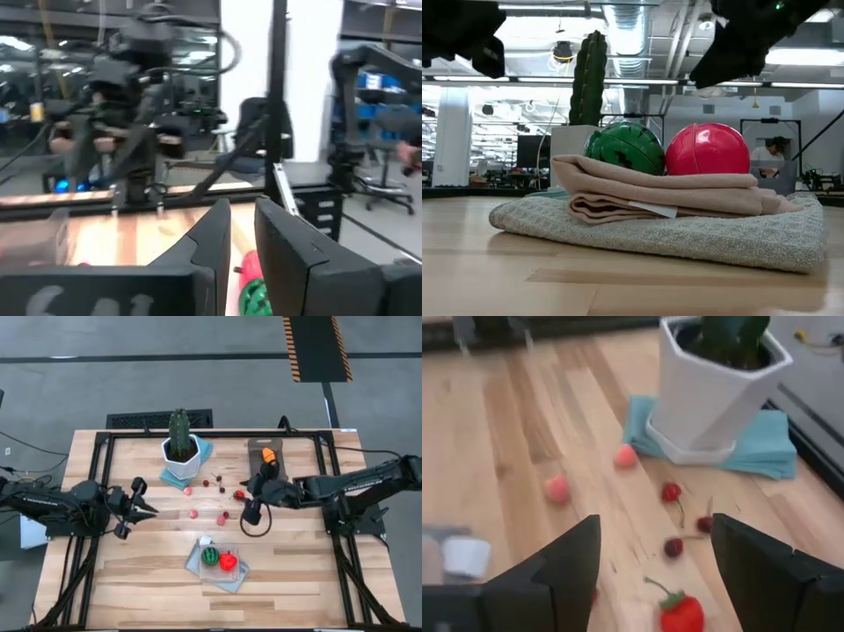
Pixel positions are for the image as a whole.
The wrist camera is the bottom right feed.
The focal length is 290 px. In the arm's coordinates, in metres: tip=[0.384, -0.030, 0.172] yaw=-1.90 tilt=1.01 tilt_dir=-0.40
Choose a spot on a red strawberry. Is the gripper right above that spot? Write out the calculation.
Red strawberry: pixel (681, 612)
Where the gripper would land: (618, 621)
Error right in the image ≈ 0.052 m
Error up in the image ≈ 0.002 m
Image right, in the arm's axes = (cos(yaw), sin(yaw)) = (cos(-1.90), sin(-1.90)) = (-0.323, -0.946)
Image up, in the arm's axes = (-sin(yaw), cos(yaw)) = (0.946, -0.323)
Move = error right × image right + error up × image up = 0.052 × (-0.323, -0.946) + 0.002 × (0.946, -0.323) = (-0.015, -0.050) m
New position = tip + move = (0.384, -0.030) + (-0.015, -0.050) = (0.369, -0.080) m
Distance to move = √((-0.015)² + (-0.050)²) = 0.052 m
Lined up (within 0.02 m)? 0.052 ≥ 0.02, so no
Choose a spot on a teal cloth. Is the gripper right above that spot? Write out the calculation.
Teal cloth: pixel (770, 443)
Where the gripper would land: (618, 621)
Error right in the image ≈ 0.196 m
Error up in the image ≈ 0.216 m
Image right, in the arm's axes = (cos(yaw), sin(yaw)) = (cos(-1.90), sin(-1.90)) = (-0.323, -0.946)
Image up, in the arm's axes = (-sin(yaw), cos(yaw)) = (0.946, -0.323)
Move = error right × image right + error up × image up = 0.196 × (-0.323, -0.946) + 0.216 × (0.946, -0.323) = (0.141, -0.255) m
New position = tip + move = (0.384, -0.030) + (0.141, -0.255) = (0.525, -0.285) m
Distance to move = √(0.141² + (-0.255)²) = 0.291 m
Lined up (within 0.02 m)? 0.291 ≥ 0.02, so no
